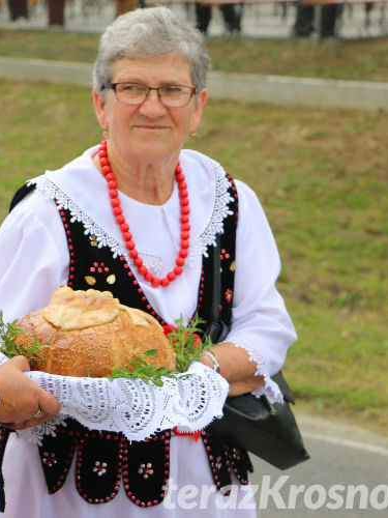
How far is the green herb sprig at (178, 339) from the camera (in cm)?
287.7
